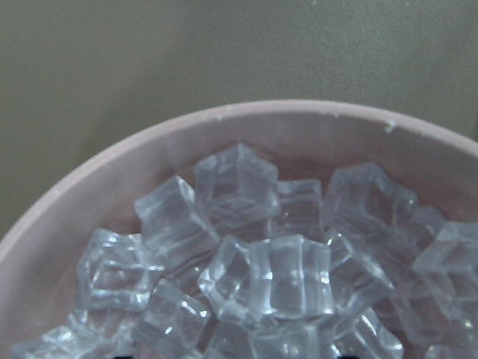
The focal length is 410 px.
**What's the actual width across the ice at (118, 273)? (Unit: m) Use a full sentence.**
To fit around the ice at (118, 273), the fingers should spread 0.030 m.

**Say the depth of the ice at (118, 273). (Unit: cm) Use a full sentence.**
The camera is separated from the ice at (118, 273) by 14.9 cm.

